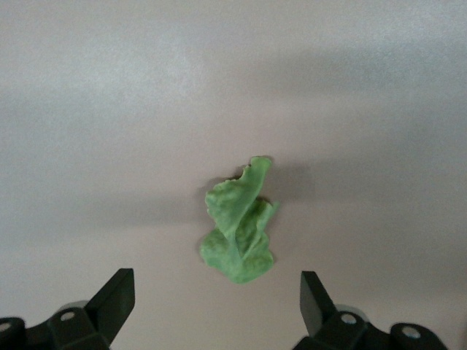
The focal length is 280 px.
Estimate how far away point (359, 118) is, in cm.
24.2
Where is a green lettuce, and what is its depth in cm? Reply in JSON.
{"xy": [236, 247], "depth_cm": 24.0}
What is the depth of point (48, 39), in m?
0.227
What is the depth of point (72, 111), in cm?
24.6
